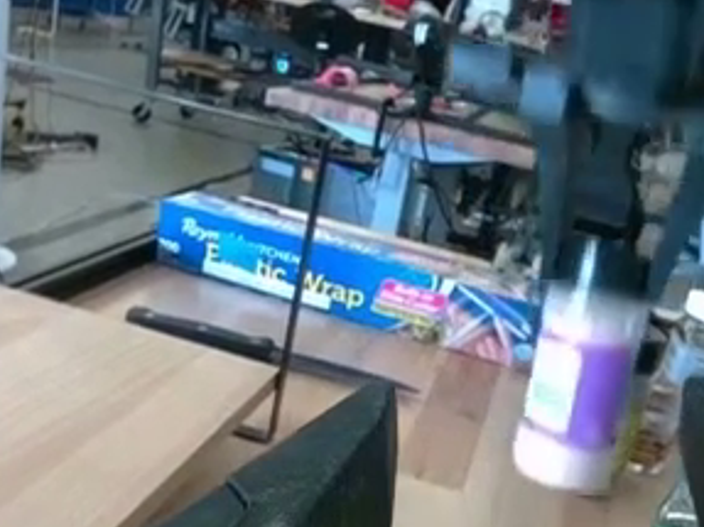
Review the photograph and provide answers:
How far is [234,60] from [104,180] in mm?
1248

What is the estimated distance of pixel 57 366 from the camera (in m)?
0.418

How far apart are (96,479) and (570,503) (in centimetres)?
26.3

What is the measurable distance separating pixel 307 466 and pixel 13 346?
391mm

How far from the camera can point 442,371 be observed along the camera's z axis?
0.603m

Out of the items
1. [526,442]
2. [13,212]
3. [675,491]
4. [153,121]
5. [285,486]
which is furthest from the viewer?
[153,121]

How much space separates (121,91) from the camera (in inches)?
182.67

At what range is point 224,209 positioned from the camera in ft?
2.292

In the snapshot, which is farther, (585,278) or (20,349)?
(20,349)

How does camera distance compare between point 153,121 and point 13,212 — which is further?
point 153,121

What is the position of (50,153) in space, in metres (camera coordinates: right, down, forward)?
(-1.403, -0.520, 3.983)

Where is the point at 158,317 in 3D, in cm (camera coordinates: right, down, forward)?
(-13.4, 3.9, 58.7)

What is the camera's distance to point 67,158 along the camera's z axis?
3.997 m

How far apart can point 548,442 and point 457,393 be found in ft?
0.756

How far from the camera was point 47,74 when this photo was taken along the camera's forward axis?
4.685 m

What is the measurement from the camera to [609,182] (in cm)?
32.9

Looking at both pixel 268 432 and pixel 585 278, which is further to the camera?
pixel 268 432

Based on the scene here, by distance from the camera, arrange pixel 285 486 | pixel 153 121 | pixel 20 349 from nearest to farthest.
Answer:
1. pixel 285 486
2. pixel 20 349
3. pixel 153 121

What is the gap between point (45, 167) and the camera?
3.782 meters

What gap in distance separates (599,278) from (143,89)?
4703 mm

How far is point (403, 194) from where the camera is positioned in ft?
7.871

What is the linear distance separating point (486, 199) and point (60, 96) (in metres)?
2.613

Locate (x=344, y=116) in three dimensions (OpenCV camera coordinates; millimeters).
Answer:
(-11, -399, 2190)
